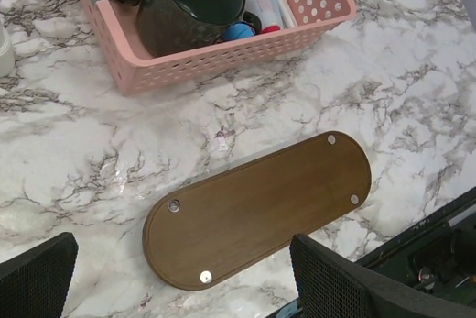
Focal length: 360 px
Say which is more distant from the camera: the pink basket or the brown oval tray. pink basket
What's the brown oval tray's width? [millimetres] 98
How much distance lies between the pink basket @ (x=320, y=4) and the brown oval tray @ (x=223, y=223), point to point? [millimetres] 304
